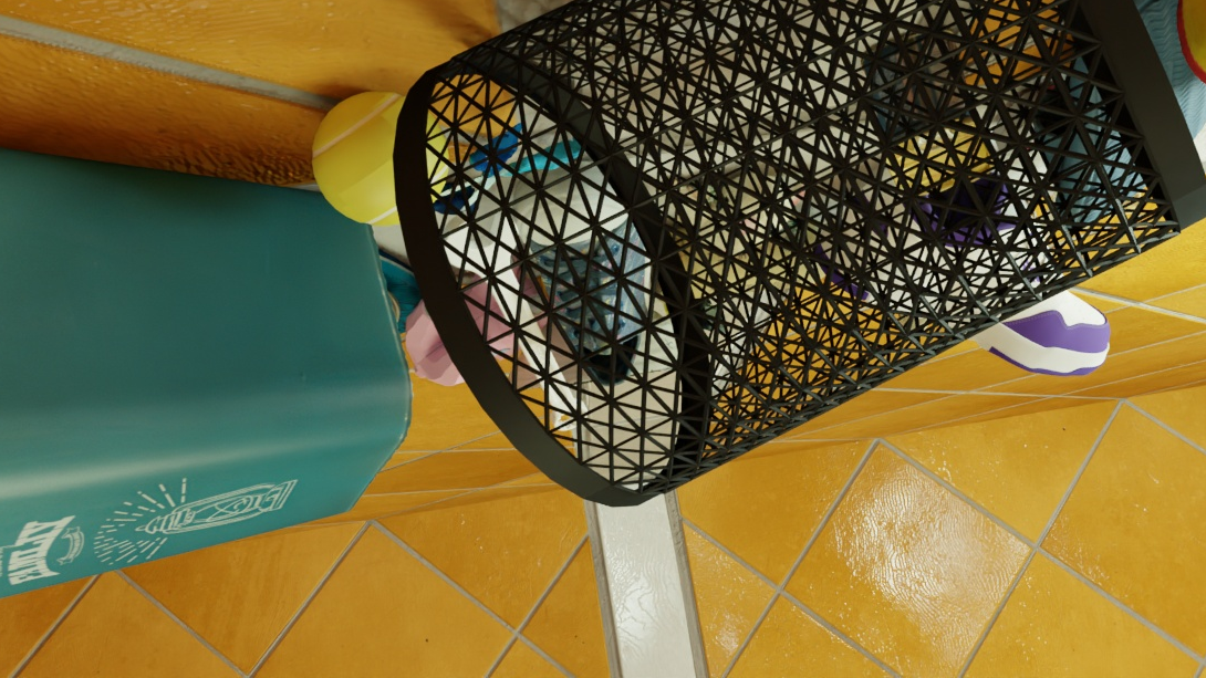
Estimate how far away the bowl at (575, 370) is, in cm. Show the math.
Edge pixels: (515, 355), (676, 356)
True size across the view ~ 14.0 cm
Size in the image = sqrt((676 - 515)**2 + (356 - 355)**2) = 161 px
Focal length ~ 1020 px
Depth = focal length * true size / size in the image = 1020 * 14.0 / 161 = 88.7 cm
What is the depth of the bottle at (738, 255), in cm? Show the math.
Edge pixels: (675, 253), (815, 240)
True size across the view ~ 10.6 cm
Size in the image = sqrt((815 - 675)**2 + (253 - 240)**2) = 141 px
Depth = focal length * true size / size in the image = 1020 * 10.6 / 141 = 76.7 cm
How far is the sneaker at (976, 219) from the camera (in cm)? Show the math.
Edge pixels: (933, 192), (1073, 376)
True size across the view ~ 16.6 cm
Size in the image = sqrt((1073 - 933)**2 + (376 - 192)**2) = 231 px
Depth = focal length * true size / size in the image = 1020 * 16.6 / 231 = 73.3 cm
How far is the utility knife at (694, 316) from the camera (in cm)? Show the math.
Edge pixels: (669, 317), (723, 312)
True size across the view ~ 4.4 cm
Size in the image = sqrt((723 - 669)**2 + (317 - 312)**2) = 54 px
Depth = focal length * true size / size in the image = 1020 * 4.4 / 54 = 83.1 cm
